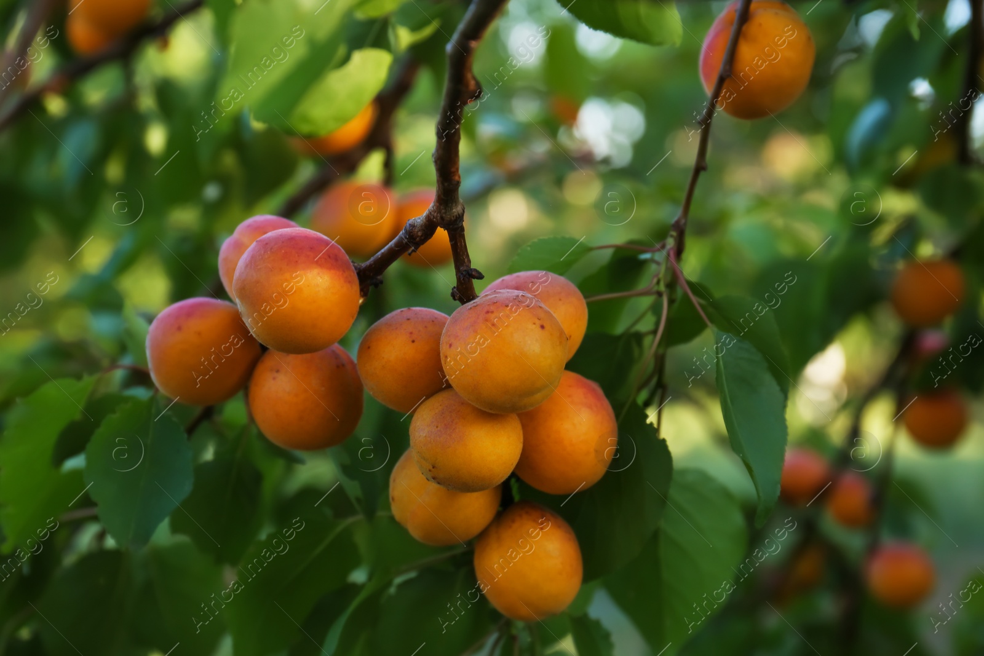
(1) Give the depth of the ripe apricot at [296, 290] relative to the camera. [inches] No need to be exact.
Solution: 14
(2) So how long's the green leaf at [752, 415]? [inches] No need to be exact.
Solution: 3
